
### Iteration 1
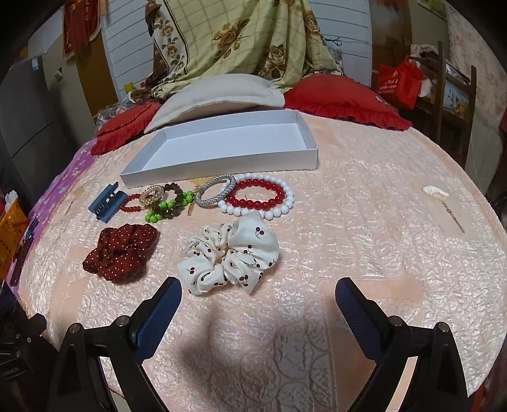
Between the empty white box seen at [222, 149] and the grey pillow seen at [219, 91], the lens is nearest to the empty white box.
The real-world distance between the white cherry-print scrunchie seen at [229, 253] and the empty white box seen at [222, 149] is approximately 25.1 cm.
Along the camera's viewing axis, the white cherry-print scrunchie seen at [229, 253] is 15.4 cm out.

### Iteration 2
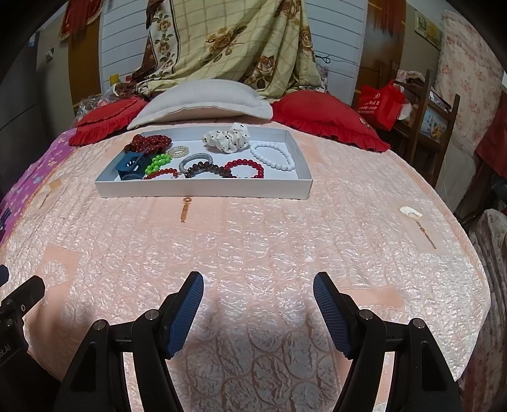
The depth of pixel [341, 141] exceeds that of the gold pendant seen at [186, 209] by 22.0 cm.
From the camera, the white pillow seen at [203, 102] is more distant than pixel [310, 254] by 23.3 cm.
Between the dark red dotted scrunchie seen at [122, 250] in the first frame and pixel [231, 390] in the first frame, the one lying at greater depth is the dark red dotted scrunchie seen at [122, 250] in the first frame.
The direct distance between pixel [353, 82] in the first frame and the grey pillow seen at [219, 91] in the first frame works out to 40.9 cm.
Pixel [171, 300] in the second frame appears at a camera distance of 8.3 cm.
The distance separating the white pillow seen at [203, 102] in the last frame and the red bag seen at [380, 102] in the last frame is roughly 102.5 cm.
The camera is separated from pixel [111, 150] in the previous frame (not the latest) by 49.6 cm.
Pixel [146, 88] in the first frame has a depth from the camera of 82.6 cm.
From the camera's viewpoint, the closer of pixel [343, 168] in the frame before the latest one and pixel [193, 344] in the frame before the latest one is pixel [193, 344] in the frame before the latest one.
